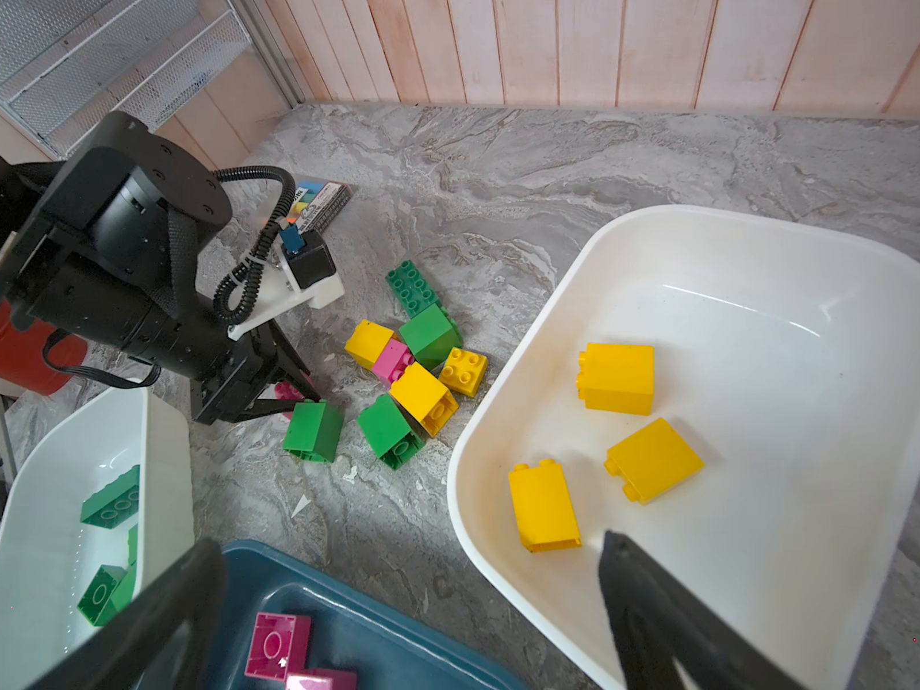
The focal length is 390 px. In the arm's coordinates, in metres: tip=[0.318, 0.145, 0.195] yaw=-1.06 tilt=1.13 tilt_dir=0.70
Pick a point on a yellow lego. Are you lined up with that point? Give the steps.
Yellow lego: at (547, 525)
Spot straight below the gripper: (494, 592)
Offset right in the image ≈ 0.028 m
Offset up in the image ≈ 0.031 m
Image right, in the arm's axes = (cos(yaw), sin(yaw)) = (cos(-1.06), sin(-1.06)) = (0.489, -0.872)
Image up, in the arm's axes = (-sin(yaw), cos(yaw)) = (0.872, 0.489)
Move = offset right × image right + offset up × image up = 0.028 × (0.489, -0.872) + 0.031 × (0.872, 0.489) = (0.041, -0.009) m
Goal = tip + move = (0.318, 0.145) + (0.041, -0.009) = (0.359, 0.136) m
Distance to move = √(0.041² + (-0.009)²) = 0.042 m
Lined up (within 0.02 m)? 0.042 ≥ 0.02, so no
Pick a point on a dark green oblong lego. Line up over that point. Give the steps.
Dark green oblong lego: at (313, 434)
Spot straight below the gripper: (494, 592)
Offset right in the image ≈ -0.138 m
Offset up in the image ≈ 0.109 m
Image right, in the arm's axes = (cos(yaw), sin(yaw)) = (cos(-1.06), sin(-1.06)) = (0.489, -0.872)
Image up, in the arm's axes = (-sin(yaw), cos(yaw)) = (0.872, 0.489)
Move = offset right × image right + offset up × image up = -0.138 × (0.489, -0.872) + 0.109 × (0.872, 0.489) = (0.028, 0.174) m
Goal = tip + move = (0.318, 0.145) + (0.028, 0.174) = (0.346, 0.319) m
Distance to move = √(0.028² + 0.174²) = 0.176 m
Lined up before the move (within 0.02 m)? 0.176 ≥ 0.02, so no
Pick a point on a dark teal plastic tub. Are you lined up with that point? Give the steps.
Dark teal plastic tub: at (367, 638)
Spot straight below the gripper: (494, 592)
Offset right in the image ≈ -0.097 m
Offset up in the image ≈ -0.016 m
Image right, in the arm's axes = (cos(yaw), sin(yaw)) = (cos(-1.06), sin(-1.06)) = (0.489, -0.872)
Image up, in the arm's axes = (-sin(yaw), cos(yaw)) = (0.872, 0.489)
Move = offset right × image right + offset up × image up = -0.097 × (0.489, -0.872) + (-0.016) × (0.872, 0.489) = (-0.061, 0.077) m
Goal = tip + move = (0.318, 0.145) + (-0.061, 0.077) = (0.257, 0.222) m
Distance to move = √((-0.061)² + 0.077²) = 0.098 m
Lined up (within 0.02 m)? 0.098 ≥ 0.02, so no
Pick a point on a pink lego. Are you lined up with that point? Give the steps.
Pink lego: at (279, 645)
Spot straight below the gripper: (494, 592)
Offset right in the image ≈ -0.150 m
Offset up in the image ≈ -0.019 m
Image right, in the arm's axes = (cos(yaw), sin(yaw)) = (cos(-1.06), sin(-1.06)) = (0.489, -0.872)
Image up, in the arm's axes = (-sin(yaw), cos(yaw)) = (0.872, 0.489)
Move = offset right × image right + offset up × image up = -0.150 × (0.489, -0.872) + (-0.019) × (0.872, 0.489) = (-0.090, 0.122) m
Goal = tip + move = (0.318, 0.145) + (-0.090, 0.122) = (0.228, 0.267) m
Distance to move = √((-0.090)² + 0.122²) = 0.152 m
Lined up (within 0.02 m)? 0.152 ≥ 0.02, so no
